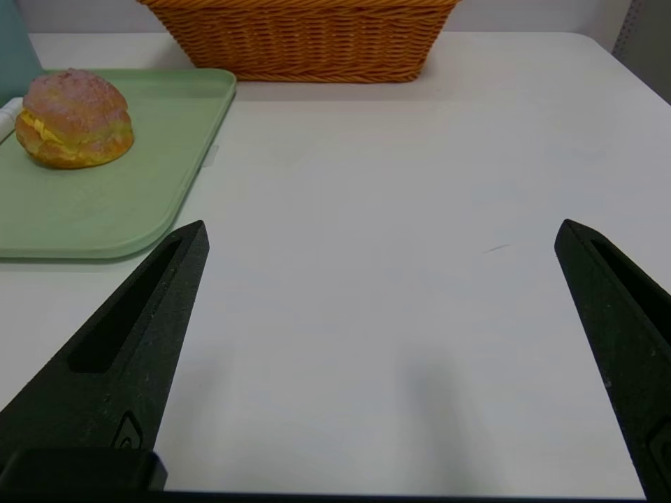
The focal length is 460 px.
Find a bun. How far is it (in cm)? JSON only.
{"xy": [75, 119], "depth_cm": 30.7}
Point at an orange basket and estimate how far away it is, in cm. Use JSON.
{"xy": [302, 42], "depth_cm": 41.5}
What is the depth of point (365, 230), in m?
0.280
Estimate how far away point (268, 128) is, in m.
0.378
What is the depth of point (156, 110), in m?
0.401
